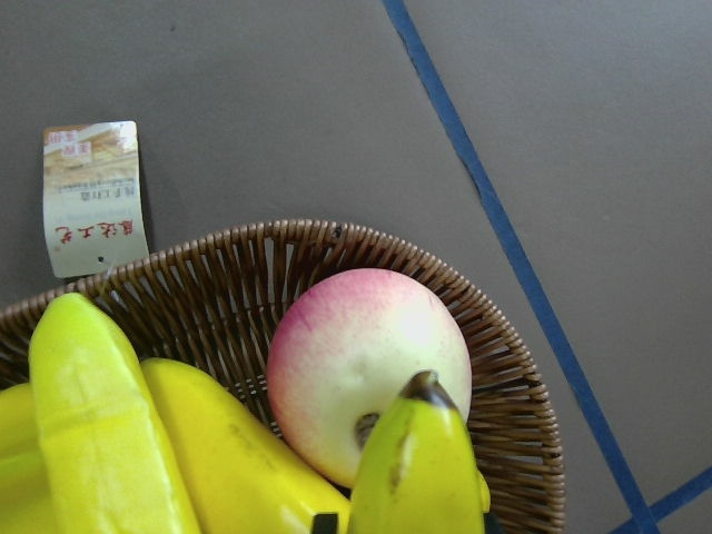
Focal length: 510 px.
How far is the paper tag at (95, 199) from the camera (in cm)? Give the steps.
Physical size ≈ 4.2 cm
Edge pixels: (44, 204), (139, 195)
Size in the image = √((139 − 44)² + (204 − 195)²) = 95 px
Distance from the camera = focal length × physical size / size in the image = 510 × 4.2 / 95 = 22.5 cm
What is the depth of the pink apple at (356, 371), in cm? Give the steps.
Physical size ≈ 7.4 cm
Edge pixels: (276, 418), (450, 316)
Size in the image = √((450 − 276)² + (418 − 316)²) = 202 px
Distance from the camera = focal length × physical size / size in the image = 510 × 7.4 / 202 = 18.7 cm
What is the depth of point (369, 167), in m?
0.26
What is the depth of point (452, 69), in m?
0.27
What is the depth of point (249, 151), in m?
0.25
